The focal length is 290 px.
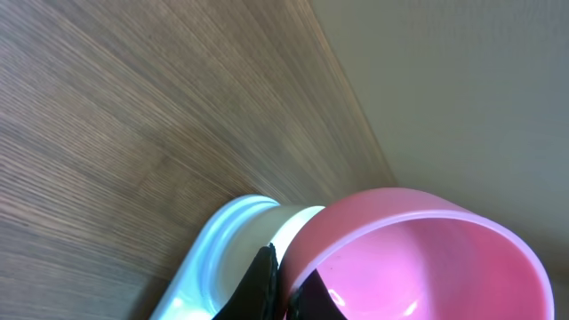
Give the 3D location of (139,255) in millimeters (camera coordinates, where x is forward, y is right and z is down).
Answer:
(268, -136, 89)

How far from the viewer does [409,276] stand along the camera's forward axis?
102 millimetres

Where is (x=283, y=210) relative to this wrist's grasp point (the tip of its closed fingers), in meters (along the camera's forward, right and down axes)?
(0.192, -0.001, 0.015)

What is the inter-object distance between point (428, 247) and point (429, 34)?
34.5 centimetres

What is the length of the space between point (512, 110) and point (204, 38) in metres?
0.413

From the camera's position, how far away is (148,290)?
0.914 ft

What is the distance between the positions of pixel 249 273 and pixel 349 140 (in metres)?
0.468

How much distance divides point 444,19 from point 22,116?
0.412m

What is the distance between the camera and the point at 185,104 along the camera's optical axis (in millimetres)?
281

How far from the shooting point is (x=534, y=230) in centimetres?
64.3

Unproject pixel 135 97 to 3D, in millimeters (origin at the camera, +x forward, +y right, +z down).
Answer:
(247, -129, -55)

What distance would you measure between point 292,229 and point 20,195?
0.673 ft

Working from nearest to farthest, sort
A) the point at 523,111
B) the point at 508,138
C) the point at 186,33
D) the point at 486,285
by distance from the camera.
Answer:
the point at 486,285 → the point at 186,33 → the point at 523,111 → the point at 508,138

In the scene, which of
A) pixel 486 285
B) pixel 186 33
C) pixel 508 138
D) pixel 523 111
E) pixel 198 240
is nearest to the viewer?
pixel 486 285

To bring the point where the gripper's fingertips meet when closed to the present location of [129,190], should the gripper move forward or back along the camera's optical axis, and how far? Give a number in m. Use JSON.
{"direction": "forward", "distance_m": 0.158}

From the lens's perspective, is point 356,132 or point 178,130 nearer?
point 178,130

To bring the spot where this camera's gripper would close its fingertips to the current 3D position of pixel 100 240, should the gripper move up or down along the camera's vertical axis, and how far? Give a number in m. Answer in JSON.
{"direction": "down", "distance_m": 0.034}

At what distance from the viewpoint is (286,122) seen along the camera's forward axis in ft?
1.285

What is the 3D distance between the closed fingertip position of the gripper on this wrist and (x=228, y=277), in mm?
187

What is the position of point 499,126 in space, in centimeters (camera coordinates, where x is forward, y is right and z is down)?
(43.1, 32.3, -5.2)

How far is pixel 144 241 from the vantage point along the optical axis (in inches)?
10.62

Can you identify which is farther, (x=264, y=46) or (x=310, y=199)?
(x=310, y=199)

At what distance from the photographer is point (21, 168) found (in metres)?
0.199

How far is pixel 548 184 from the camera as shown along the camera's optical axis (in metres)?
0.491

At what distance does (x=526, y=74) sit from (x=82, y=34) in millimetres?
460

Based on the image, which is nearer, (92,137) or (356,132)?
(92,137)

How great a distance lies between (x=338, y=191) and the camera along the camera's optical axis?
1.691 feet
